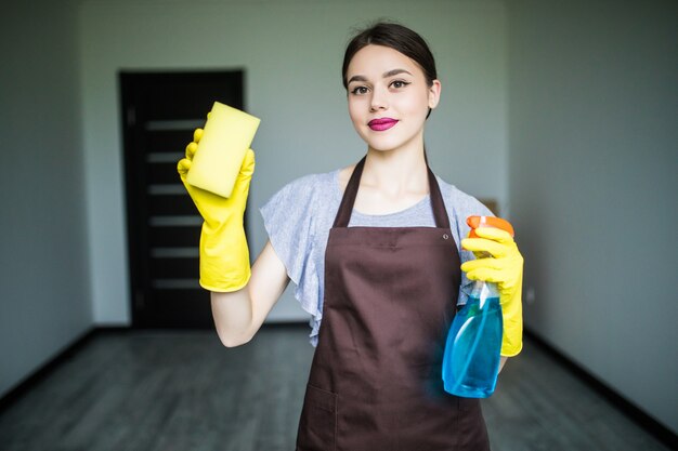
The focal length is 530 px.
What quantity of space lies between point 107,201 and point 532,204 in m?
3.14

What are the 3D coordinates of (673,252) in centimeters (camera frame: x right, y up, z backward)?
(141, -11, -223)

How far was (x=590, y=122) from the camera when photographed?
9.46 ft

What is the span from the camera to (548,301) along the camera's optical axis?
3443 millimetres

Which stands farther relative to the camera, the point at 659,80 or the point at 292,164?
the point at 292,164

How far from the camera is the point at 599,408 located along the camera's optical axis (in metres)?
2.67

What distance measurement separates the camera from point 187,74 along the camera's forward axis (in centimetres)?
394

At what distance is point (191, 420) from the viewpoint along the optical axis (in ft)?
8.48

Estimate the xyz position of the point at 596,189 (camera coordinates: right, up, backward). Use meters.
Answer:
(1.39, 0.19, -2.85)

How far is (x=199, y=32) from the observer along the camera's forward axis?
3.95m

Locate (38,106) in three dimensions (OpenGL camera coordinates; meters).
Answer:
(-1.81, 0.72, -3.18)

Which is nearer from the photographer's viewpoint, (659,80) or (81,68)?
(659,80)

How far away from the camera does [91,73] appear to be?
3939 millimetres

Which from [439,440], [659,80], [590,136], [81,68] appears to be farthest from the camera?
[81,68]

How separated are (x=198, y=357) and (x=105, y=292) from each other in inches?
44.6

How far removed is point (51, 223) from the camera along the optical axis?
3.35 m

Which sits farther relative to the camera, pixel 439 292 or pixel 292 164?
pixel 292 164

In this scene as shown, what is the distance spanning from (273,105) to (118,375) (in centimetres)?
217

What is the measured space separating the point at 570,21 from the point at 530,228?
1.37 metres

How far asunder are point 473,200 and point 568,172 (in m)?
2.38

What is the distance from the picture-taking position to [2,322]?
273cm

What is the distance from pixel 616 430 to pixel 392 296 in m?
2.09

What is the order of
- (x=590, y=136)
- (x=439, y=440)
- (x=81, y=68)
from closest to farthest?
(x=439, y=440) < (x=590, y=136) < (x=81, y=68)
